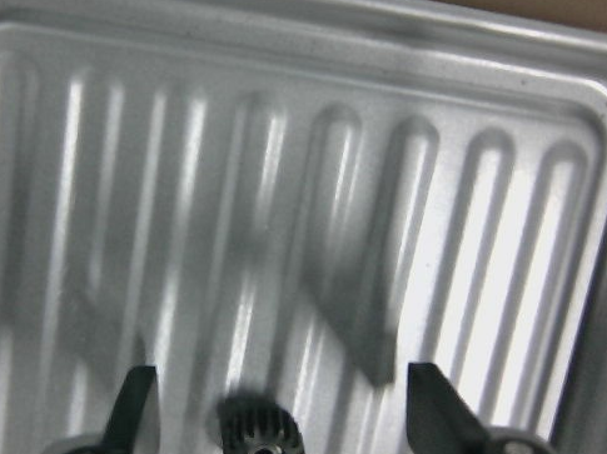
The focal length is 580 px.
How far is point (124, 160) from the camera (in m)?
0.15
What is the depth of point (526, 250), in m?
0.16
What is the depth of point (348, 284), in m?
0.16
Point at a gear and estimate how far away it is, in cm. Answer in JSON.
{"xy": [262, 439], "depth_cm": 14.9}
